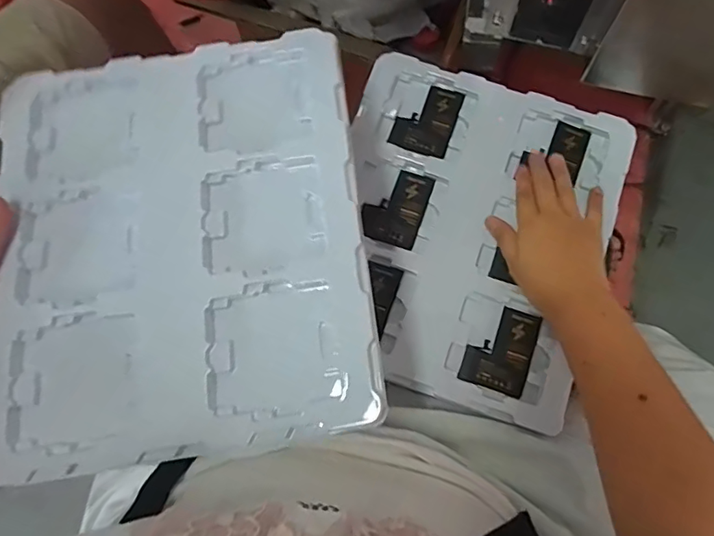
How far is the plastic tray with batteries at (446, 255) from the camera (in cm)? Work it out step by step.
Edge pixels: (504, 86), (424, 394)
Physical span ≈ 31.0 cm
Apparent span = √((504 - 424)² + (394 - 86)²) = 318 px
Focal length ≈ 510 px
Distance from the camera = focal length · physical span / apparent span = 510 · 31.0 / 318 = 49.7 cm
